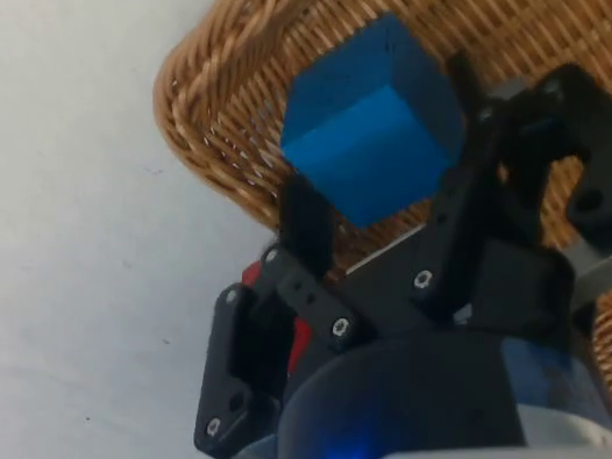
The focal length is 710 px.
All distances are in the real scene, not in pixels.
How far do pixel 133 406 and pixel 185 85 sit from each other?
1.029 feet

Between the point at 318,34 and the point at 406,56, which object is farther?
the point at 318,34

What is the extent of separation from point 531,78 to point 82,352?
1.038 feet

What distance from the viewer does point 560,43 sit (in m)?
0.286

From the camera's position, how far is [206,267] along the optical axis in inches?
15.55

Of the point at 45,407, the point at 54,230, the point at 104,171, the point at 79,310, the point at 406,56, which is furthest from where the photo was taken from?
the point at 45,407

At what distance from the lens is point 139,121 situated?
329 millimetres

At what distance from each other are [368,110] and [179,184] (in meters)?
0.148

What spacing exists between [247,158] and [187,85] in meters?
0.047

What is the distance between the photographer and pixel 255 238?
378mm

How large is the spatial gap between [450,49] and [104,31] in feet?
0.473

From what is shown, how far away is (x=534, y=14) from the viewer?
280 millimetres

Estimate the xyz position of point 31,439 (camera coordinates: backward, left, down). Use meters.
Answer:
(-0.529, 0.204, 0.157)

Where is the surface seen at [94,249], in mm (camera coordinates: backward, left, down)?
(-388, 116, 11)

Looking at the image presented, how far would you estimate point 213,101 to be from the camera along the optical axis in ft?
0.856

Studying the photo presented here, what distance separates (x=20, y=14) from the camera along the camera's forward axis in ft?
0.970

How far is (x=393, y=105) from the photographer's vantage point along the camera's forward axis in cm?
23.0

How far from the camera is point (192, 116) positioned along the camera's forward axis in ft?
0.845

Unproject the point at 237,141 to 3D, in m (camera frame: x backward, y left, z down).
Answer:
(-0.277, 0.027, -0.035)

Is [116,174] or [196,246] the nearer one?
[116,174]

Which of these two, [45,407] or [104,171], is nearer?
[104,171]

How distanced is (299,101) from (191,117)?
0.137 feet

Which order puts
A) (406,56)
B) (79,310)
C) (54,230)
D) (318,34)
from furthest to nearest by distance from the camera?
1. (79,310)
2. (54,230)
3. (318,34)
4. (406,56)
